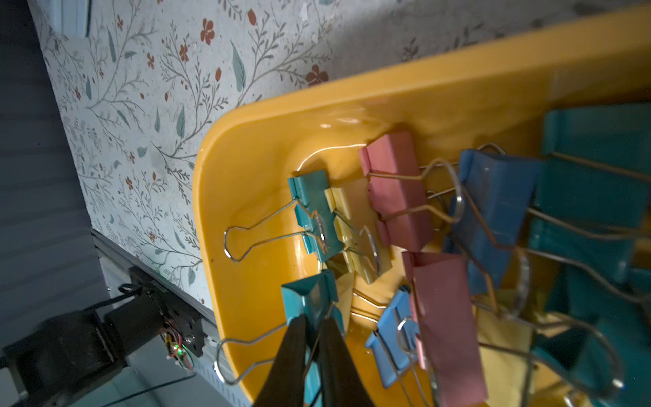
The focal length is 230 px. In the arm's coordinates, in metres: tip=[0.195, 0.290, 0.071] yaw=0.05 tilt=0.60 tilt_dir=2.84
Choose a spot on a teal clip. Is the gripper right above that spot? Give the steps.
Teal clip: at (309, 292)
Where the gripper would land: (356, 279)
Gap right in the image ≈ -0.001 m
Gap up in the image ≈ 0.018 m (measured in the arm's xy plane; from this camera angle, the point appears below the landing spot)
Image right, in the arm's axes = (cos(yaw), sin(yaw)) = (cos(0.05), sin(0.05)) = (0.999, 0.050)
Image up, in the arm's axes = (-sin(yaw), cos(yaw)) = (-0.050, 0.999)
Move = gap right × image right + gap up × image up = -0.001 × (0.999, 0.050) + 0.018 × (-0.050, 0.999) = (-0.002, 0.018) m
Goal = tip + move = (0.195, 0.290) + (-0.002, 0.018) = (0.193, 0.308) m
Distance to move = √((-0.002)² + 0.018²) = 0.018 m
Lined up (within 0.02 m)? 0.018 < 0.02, so yes
